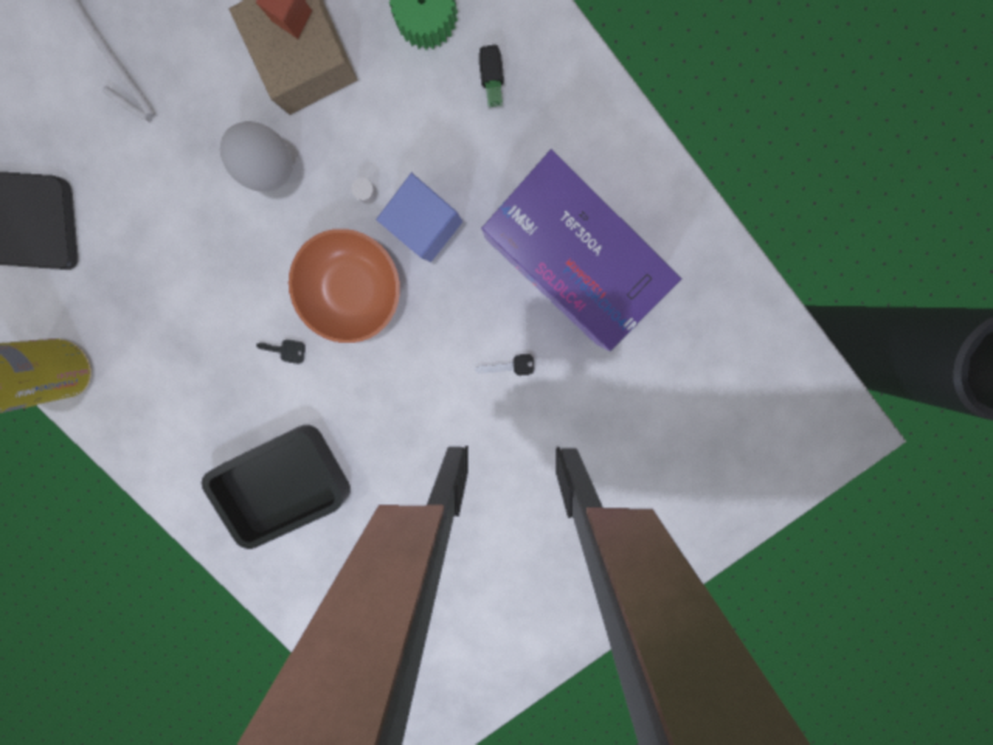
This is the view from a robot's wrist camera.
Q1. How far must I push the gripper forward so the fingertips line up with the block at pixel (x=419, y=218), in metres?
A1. 0.180 metres

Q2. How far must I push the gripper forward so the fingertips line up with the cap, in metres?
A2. 0.211 metres

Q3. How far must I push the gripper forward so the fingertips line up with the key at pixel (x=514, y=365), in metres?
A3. 0.216 metres

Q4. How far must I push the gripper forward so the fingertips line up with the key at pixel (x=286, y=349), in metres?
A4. 0.218 metres

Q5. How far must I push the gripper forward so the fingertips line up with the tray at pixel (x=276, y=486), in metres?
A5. 0.215 metres

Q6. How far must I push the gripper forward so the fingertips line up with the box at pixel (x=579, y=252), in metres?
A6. 0.165 metres

